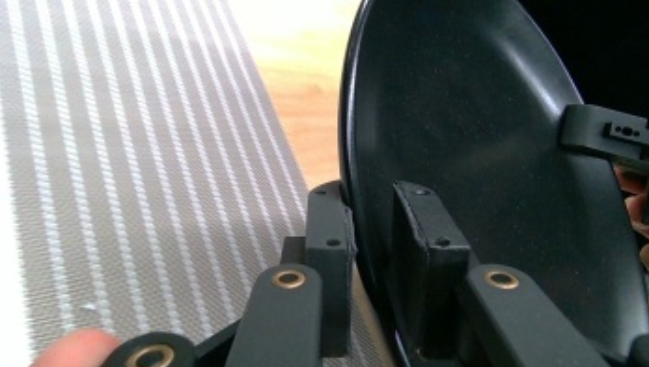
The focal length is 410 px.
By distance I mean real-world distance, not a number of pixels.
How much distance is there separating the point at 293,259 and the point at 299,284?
0.047 feet

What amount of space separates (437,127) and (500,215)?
1.99 inches

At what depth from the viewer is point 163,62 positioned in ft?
0.816

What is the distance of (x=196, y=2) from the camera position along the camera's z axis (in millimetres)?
297

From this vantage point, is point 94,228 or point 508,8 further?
point 508,8

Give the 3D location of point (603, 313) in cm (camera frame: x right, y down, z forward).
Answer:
(13.4, 6.3, 18.8)

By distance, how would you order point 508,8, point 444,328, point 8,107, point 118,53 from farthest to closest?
point 118,53, point 508,8, point 8,107, point 444,328

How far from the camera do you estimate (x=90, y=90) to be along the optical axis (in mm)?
211

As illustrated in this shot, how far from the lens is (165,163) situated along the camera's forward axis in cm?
21.3

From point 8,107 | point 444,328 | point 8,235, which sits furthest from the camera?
point 8,107

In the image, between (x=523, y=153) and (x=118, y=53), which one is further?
(x=118, y=53)

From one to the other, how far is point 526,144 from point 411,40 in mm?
87

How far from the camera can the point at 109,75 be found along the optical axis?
222 millimetres

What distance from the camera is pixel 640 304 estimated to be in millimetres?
195

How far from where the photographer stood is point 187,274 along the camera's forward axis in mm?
188

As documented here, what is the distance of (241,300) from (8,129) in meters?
0.127

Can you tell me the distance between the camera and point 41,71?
0.202 meters

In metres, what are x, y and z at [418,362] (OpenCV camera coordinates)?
(0.023, 0.043, 0.096)

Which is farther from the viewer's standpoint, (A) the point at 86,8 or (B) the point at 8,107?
(A) the point at 86,8

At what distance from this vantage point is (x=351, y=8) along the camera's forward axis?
1.452ft

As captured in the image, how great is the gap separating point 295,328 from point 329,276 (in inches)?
0.79

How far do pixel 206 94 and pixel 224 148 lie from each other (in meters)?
0.041

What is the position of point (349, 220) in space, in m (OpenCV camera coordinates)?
(0.006, 0.009, 0.092)
